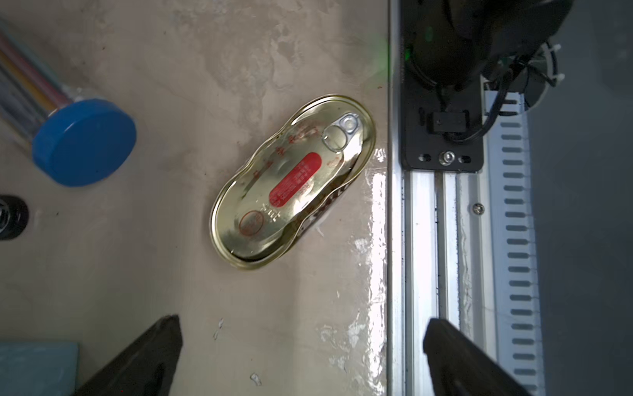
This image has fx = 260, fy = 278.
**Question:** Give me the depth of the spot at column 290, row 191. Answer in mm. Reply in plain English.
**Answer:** I'd estimate 191 millimeters.

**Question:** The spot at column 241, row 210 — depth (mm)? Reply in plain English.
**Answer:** The camera is 187 millimeters from the spot at column 241, row 210.

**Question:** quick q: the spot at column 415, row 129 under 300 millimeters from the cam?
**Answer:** yes

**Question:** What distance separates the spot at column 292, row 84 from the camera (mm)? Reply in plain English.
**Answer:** About 234 millimeters from the camera.

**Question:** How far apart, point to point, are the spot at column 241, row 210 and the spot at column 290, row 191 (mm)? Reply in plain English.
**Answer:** Roughly 38 millimeters.

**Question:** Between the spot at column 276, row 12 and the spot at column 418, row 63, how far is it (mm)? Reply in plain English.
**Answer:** Just about 138 millimeters.

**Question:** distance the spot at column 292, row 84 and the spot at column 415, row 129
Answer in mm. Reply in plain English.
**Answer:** My estimate is 117 millimeters.

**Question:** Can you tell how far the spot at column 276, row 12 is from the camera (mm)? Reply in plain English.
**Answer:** Roughly 237 millimeters.

